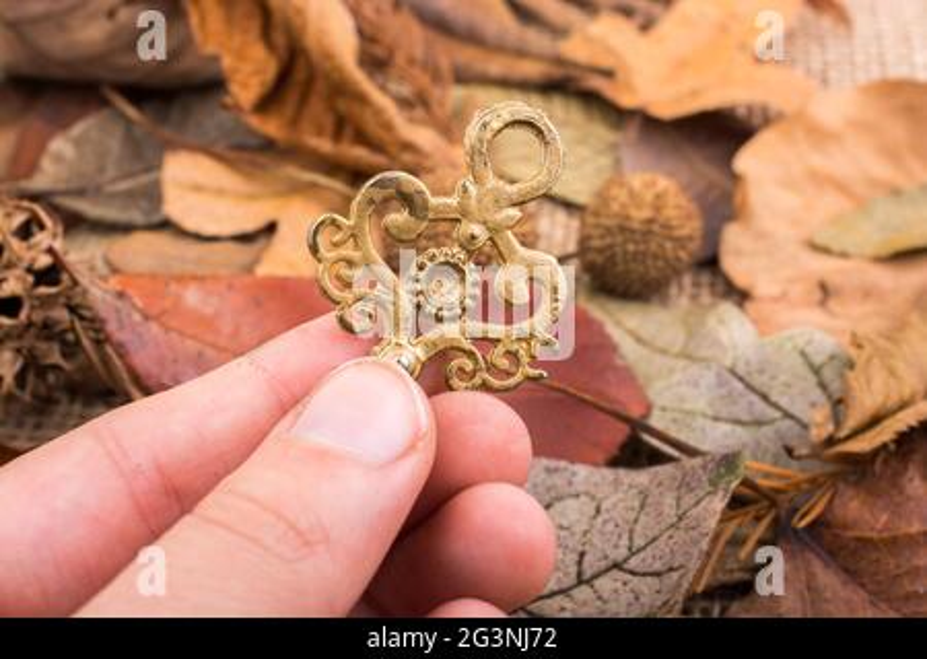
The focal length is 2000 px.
Query: The filigree metal ornament and the spiky seed pod near (639,233): which one is nearer to the camera? Answer in JSON.
Result: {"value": "filigree metal ornament"}
Query: What width must the gripper clear to close on the filigree metal ornament? In centimetres, please. Answer in JSON.
Result: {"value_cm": 3.6}
Query: Determine the physical width of the spiky seed pod near (639,233). In centimetres, please. Answer in JSON.
Result: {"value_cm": 2.3}
Query: Determine the distance from the filigree metal ornament near (450,264) to the spiky seed pod near (639,233). In centimetres, please. Answer in JSON.
Result: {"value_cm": 8.2}
